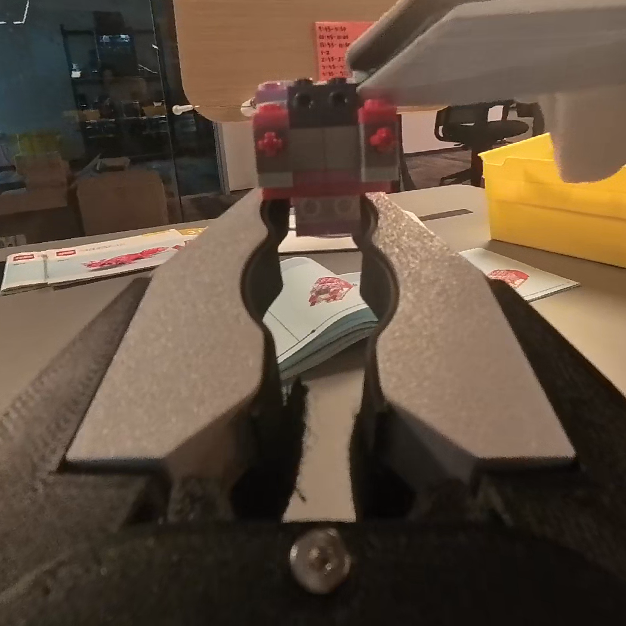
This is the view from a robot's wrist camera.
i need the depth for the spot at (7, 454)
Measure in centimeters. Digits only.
6.9
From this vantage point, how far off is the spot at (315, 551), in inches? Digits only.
2.2
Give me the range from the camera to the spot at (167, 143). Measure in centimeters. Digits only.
427.6
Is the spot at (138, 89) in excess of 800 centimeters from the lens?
no
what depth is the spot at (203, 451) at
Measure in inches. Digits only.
2.7
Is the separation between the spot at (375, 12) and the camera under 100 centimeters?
yes
